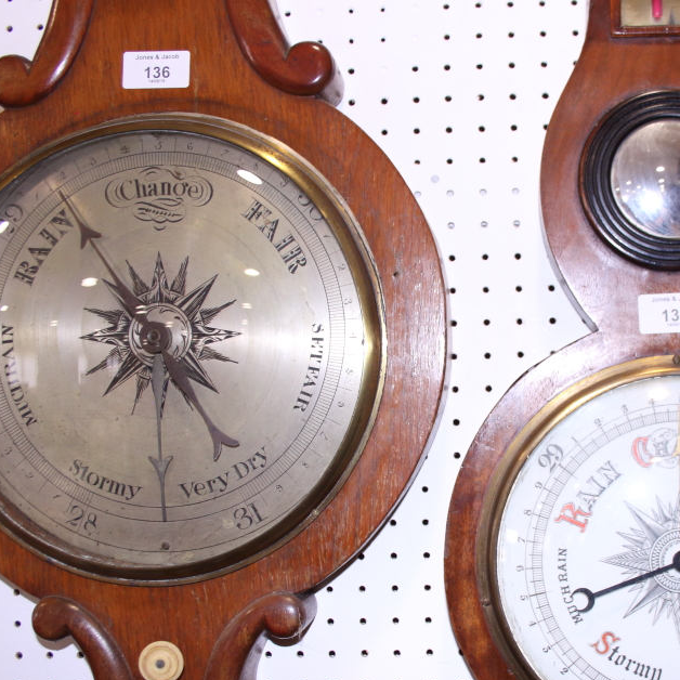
estimated depth of the barometer pointer needle at pixel [142, 318] (centimeters) ... 53.7
camera-to-brass bezel at pixel [366, 383] distance (centimeters) ... 52.8
distance from the spot at [473, 295] to the circular barometer dial at pixel [156, 348] (centimeters) ... 18.7
viewer distance to the circular barometer dial at pixel [156, 348] (centimeters) ... 53.4
camera range to the spot at [559, 598] (centimeters) ... 53.6
distance from the spot at [300, 675] to the barometer pointer needle at pixel [142, 318] (centimeters) ... 22.9
